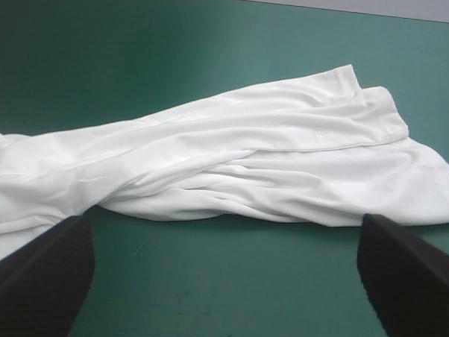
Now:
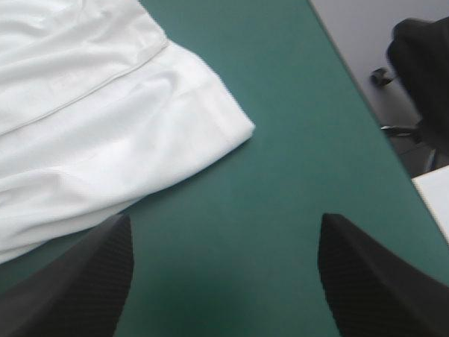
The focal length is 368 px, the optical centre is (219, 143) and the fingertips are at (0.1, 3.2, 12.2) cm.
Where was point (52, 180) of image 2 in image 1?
[313, 182]
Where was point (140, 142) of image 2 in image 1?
[378, 186]
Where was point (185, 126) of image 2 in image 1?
[419, 187]
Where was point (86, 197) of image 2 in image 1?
[339, 198]
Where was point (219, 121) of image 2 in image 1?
[447, 195]
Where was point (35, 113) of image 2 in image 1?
[302, 146]
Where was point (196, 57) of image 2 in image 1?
[433, 150]
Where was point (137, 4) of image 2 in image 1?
[393, 105]
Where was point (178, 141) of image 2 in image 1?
[412, 194]
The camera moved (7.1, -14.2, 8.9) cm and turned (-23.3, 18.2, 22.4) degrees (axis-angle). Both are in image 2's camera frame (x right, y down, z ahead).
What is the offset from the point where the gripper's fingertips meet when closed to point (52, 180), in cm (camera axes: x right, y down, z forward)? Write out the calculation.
Same point in image 1: (313, 182)
Lens distortion: small
With the camera's turn undone = (313, 182) rotated by (23.3, -18.2, -22.4) degrees = (175, 15)
Parallax in y = 15 - 180 = -165 px
Pixels from centre = 15 - 143 = -128 px
Depth = (focal length * move down - pixels from centre * move ahead) / parallax = (368 * (-14.2) - (-128) * 8.9) / (-165) = (-5225.6 - (-1139.2)) / (-165) = -4086.4 / (-165) = 24.8 cm
Right of the camera: about -11.1 cm
Down from the camera: about 2.4 cm
From the fingertips = (right, down, depth) - fingertips = (-11.1, 2.4, 24.8) - (0.1, 3.2, 12.2) = (-11.2, -0.8, 12.6) cm
Between the fingers? no
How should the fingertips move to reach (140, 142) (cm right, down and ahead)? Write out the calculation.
Same point in image 1: (378, 186)
Lens distortion: small
With the camera's turn undone = (378, 186) rotated by (23.3, -18.2, -22.4) degrees = (234, -3)
Parallax in y = -3 - 142 = -145 px
Pixels from centre = -3 - 143 = -146 px
Depth = (focal length * move down - pixels from centre * move ahead) / parallax = (368 * (-14.2) - (-146) * 8.9) / (-145) = (-5225.6 - (-1299.4)) / (-145) = -3926.2 / (-145) = 27.1 cm
Right of the camera = (x - centre x) * depth / focal length = (140 - 219) * 27.1 / 368 = -5.8 cm
Down from the camera = (y - centre y) * depth / focal length = (142 - 143) * 27.1 / 368 = -0.1 cm
From the fingertips = (right, down, depth) - fingertips = (-5.8, -0.1, 27.1) - (0.1, 3.2, 12.2) = (-5.9, -3.3, 14.9) cm
Between the fingers? no
